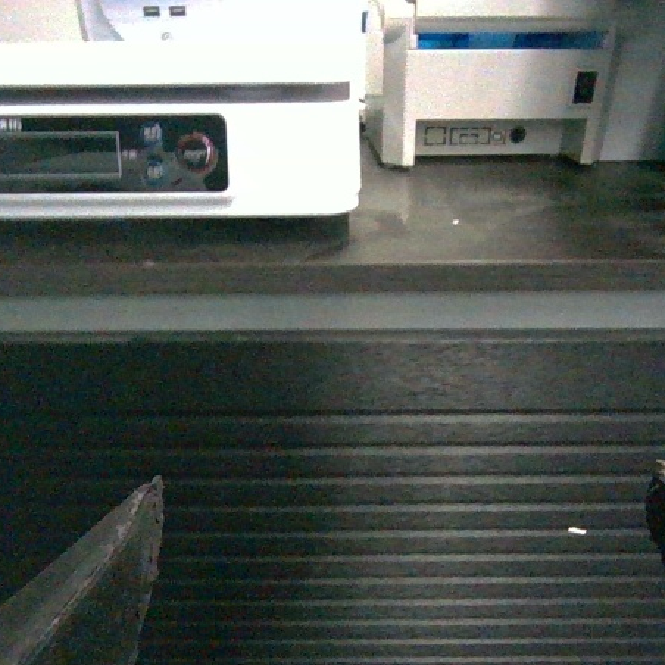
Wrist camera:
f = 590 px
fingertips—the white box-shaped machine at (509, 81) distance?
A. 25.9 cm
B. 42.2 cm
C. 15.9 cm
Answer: B
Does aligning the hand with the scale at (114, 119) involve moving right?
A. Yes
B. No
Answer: B
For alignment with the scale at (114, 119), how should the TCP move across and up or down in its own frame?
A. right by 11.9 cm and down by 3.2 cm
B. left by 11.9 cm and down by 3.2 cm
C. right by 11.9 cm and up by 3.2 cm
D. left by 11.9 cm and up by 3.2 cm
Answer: D
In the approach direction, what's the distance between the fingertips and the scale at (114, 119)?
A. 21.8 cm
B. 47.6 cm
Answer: A
